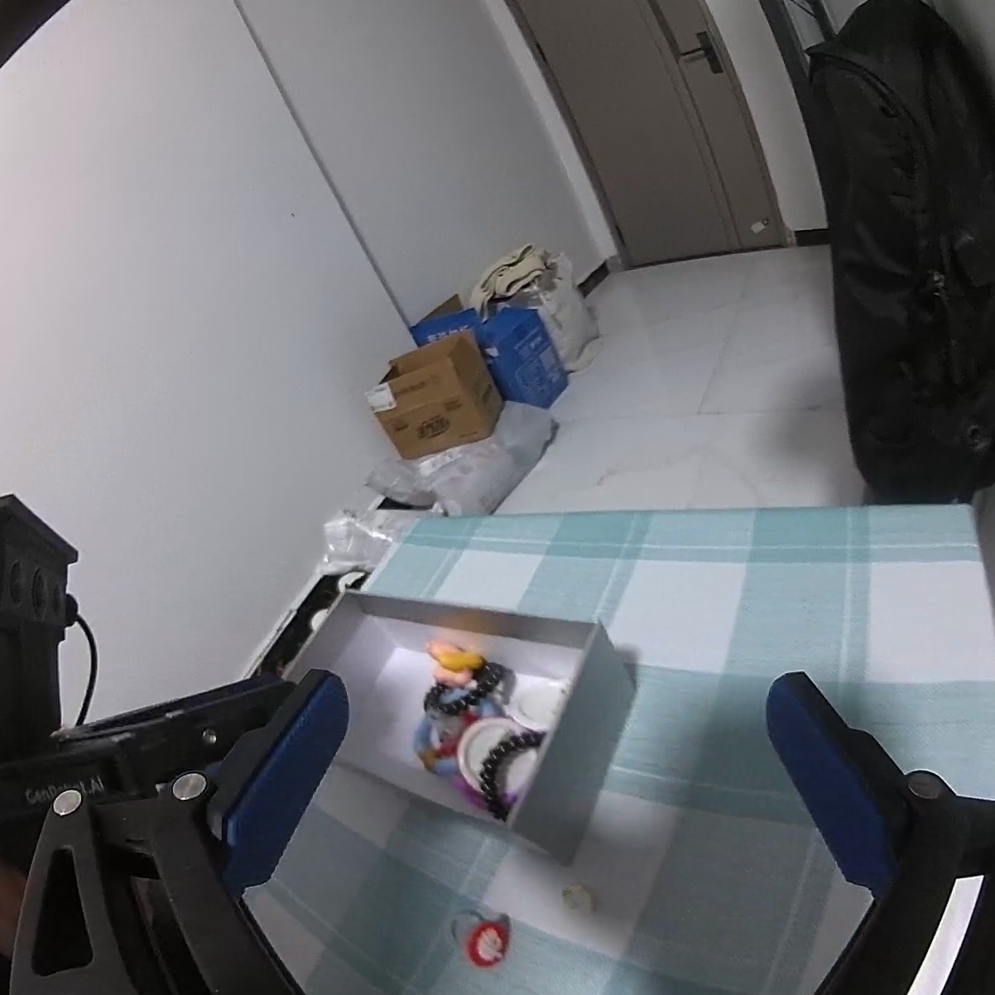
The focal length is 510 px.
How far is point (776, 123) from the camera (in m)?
1.498
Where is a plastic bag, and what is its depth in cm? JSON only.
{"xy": [470, 478], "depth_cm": 112.9}
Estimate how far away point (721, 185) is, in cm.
184.0
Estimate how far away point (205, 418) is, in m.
0.877
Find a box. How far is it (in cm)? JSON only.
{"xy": [438, 400], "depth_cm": 113.9}
